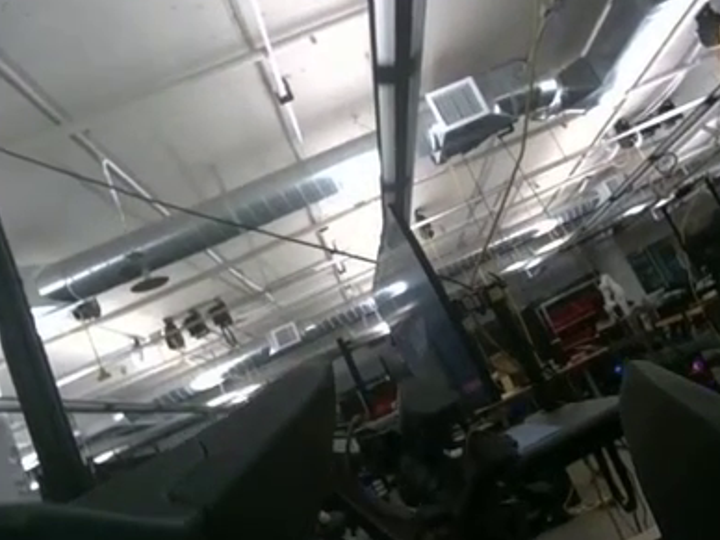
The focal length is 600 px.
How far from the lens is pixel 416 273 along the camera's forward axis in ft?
3.968

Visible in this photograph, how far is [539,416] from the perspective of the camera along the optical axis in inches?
63.56

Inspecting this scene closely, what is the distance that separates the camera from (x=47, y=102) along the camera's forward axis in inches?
119.53

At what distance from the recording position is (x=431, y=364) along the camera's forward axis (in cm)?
138.4

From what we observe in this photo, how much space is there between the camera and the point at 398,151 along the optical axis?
10.473 ft

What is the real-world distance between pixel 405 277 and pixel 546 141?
4.553 metres

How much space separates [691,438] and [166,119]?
363.0cm

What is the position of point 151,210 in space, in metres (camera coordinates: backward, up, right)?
(-4.178, 0.392, -1.371)

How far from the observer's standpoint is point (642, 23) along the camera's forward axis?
405.2 centimetres

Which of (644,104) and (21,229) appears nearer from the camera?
(21,229)

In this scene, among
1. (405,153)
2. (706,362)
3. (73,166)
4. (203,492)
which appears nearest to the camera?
(203,492)

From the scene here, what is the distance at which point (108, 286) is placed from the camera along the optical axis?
417.4cm

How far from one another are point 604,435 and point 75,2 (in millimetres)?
2602

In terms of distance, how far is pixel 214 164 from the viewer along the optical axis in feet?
12.965

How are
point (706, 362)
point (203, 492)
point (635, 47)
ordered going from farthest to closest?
point (706, 362) > point (635, 47) > point (203, 492)

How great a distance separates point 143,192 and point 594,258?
3.933m

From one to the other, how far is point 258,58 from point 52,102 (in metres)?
1.007

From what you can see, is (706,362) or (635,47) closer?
(635,47)

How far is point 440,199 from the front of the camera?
545.2cm

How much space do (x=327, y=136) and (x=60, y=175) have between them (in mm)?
1590

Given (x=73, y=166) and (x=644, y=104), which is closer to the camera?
(x=73, y=166)

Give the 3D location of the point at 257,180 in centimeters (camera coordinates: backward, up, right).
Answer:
(-420.2, 60.2, -68.4)

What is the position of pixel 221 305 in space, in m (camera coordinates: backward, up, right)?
(-5.489, -0.315, -1.203)
